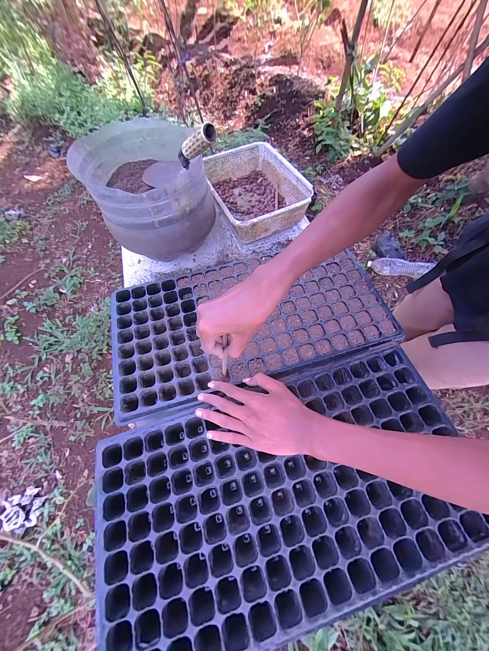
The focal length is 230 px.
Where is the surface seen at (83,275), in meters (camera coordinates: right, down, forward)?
(-1.059, -0.330, 1.486)

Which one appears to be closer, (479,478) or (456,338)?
(479,478)

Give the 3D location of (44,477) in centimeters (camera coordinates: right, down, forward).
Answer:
(-90.4, 68.8, 101.8)

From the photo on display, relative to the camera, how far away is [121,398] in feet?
1.237

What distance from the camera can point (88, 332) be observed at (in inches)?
46.59

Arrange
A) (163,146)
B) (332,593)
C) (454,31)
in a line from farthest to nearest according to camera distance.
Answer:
(454,31) → (163,146) → (332,593)

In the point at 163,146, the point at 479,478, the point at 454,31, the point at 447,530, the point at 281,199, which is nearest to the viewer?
the point at 479,478

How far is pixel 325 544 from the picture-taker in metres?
0.294

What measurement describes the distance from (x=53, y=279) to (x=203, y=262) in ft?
4.719

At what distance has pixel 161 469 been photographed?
0.351 metres

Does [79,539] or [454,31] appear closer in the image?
[79,539]

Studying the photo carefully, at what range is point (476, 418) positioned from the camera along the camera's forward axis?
102.0cm

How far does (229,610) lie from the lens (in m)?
0.265

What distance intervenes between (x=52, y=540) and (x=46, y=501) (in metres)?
0.154

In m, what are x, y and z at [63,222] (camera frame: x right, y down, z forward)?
(-1.396, -0.796, 1.741)

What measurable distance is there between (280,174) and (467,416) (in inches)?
51.03

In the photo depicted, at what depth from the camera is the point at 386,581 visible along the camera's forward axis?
26.7cm

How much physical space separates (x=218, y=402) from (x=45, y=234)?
6.948 feet

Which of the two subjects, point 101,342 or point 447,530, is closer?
point 447,530

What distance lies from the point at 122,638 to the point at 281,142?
2681 millimetres

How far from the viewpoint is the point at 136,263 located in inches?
22.37

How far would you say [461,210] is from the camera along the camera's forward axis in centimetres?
125.2

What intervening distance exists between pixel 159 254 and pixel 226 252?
16.1 centimetres
